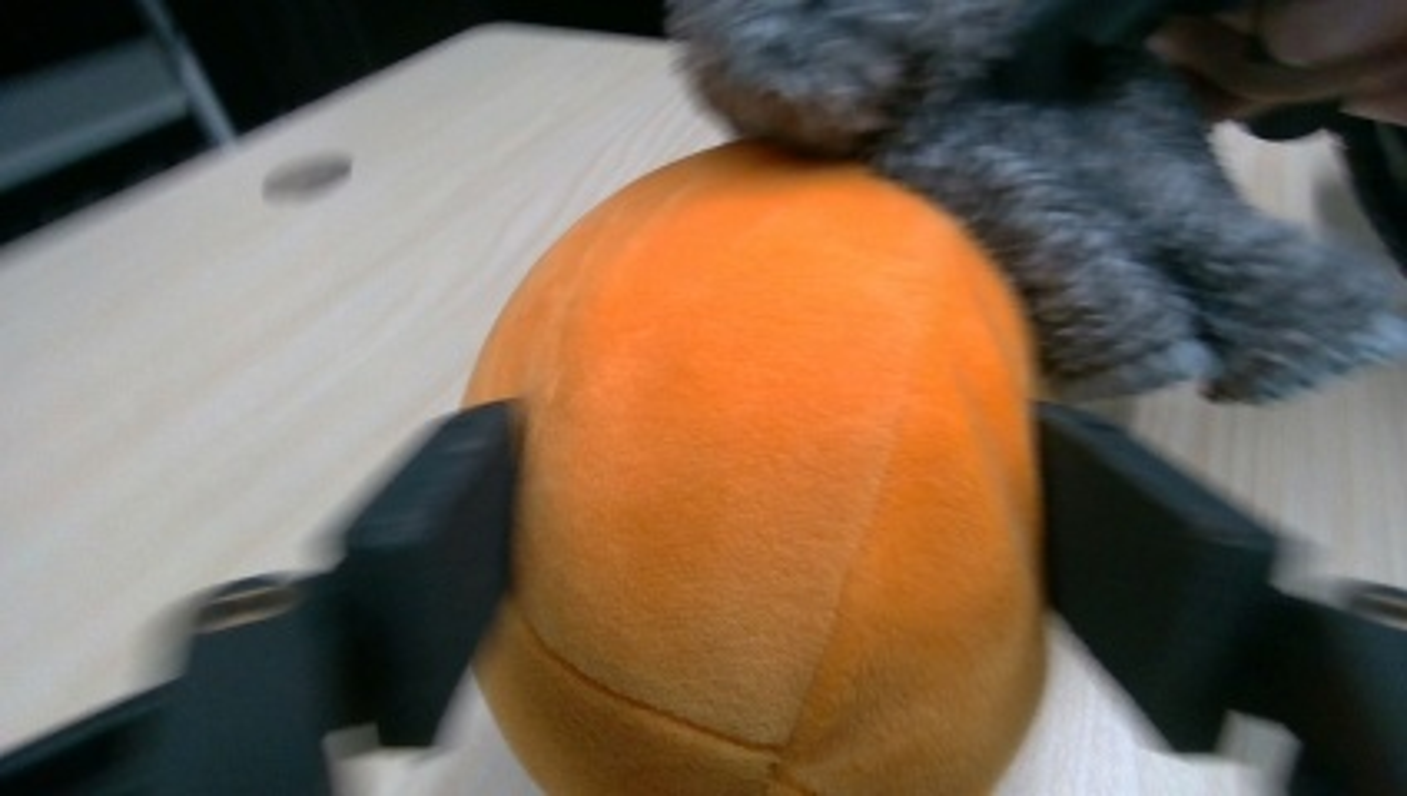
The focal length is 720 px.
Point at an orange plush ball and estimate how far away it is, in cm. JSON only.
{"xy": [754, 482], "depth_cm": 7.3}
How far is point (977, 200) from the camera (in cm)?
10.7
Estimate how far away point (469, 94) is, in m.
0.480
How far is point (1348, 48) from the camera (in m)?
0.129
